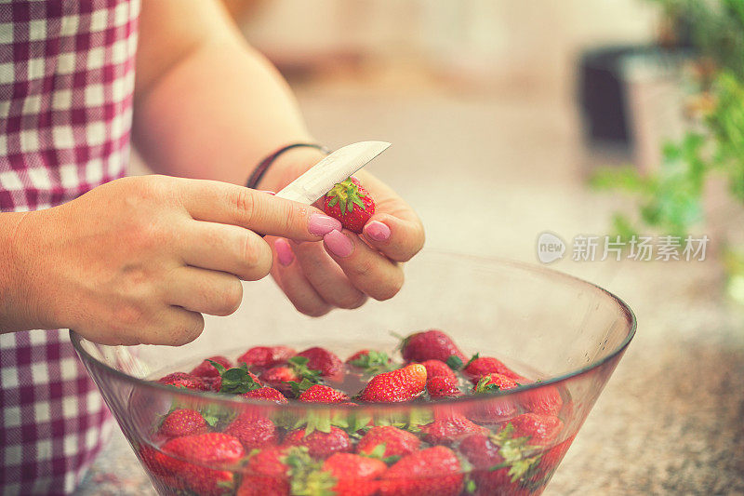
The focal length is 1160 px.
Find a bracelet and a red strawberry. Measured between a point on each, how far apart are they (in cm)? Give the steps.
Bracelet: pixel (273, 157), depth ≈ 75.5 cm
Red strawberry: pixel (203, 459), depth ≈ 53.4 cm
Offset across the image ≈ 15.7 cm
Depth offset = 75.5 - 53.4 = 22.1 cm
Straight-line distance = √(offset across the image² + depth offset²) = √(15.7² + 22.1²) = 27.1 cm
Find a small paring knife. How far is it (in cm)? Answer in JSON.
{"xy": [331, 171], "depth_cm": 59.2}
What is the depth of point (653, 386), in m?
0.88
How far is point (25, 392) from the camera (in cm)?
75.9
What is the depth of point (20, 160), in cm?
75.9
